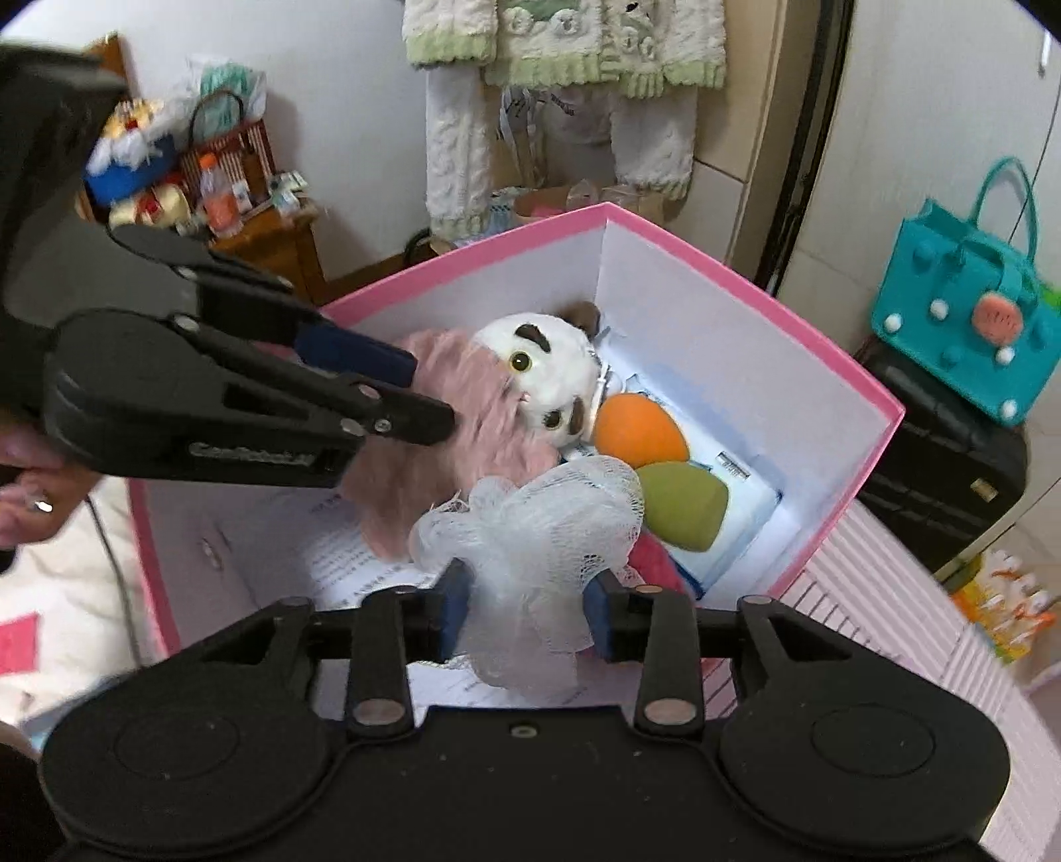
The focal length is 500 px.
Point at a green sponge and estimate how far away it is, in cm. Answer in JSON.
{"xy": [680, 508], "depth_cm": 22.7}
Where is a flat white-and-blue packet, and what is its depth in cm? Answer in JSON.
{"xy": [737, 524], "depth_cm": 25.3}
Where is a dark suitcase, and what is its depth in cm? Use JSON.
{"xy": [942, 485], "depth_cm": 55.2}
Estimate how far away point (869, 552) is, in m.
0.254
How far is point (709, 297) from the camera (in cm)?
24.4
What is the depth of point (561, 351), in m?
0.246
